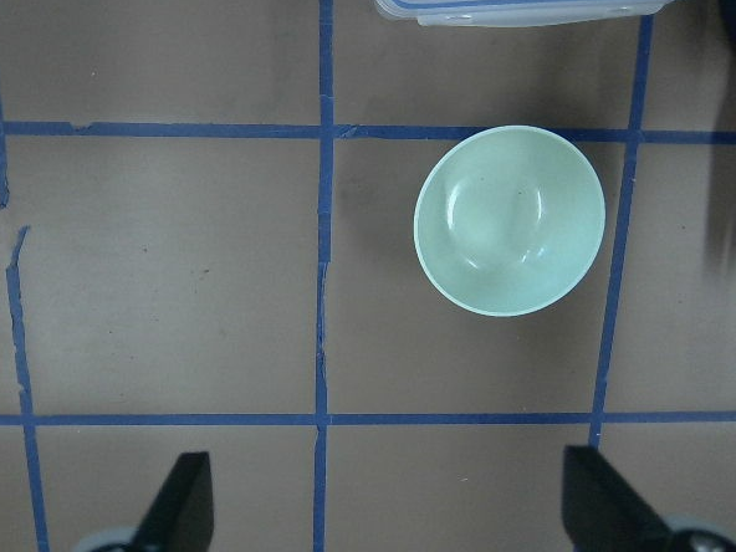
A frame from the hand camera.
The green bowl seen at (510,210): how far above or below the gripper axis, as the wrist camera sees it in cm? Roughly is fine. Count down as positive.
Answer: -6
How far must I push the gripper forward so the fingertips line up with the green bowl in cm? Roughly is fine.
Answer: 30
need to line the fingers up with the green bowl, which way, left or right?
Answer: right
